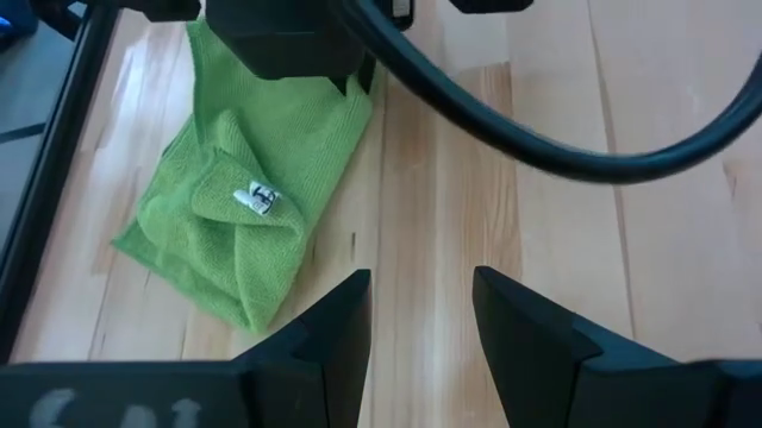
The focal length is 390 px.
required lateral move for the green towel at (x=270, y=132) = left
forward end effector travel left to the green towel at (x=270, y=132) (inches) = 6.2
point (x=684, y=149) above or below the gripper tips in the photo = above
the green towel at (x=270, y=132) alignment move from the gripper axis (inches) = left: 3.3, then up: 0.9
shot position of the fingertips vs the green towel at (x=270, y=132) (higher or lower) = lower
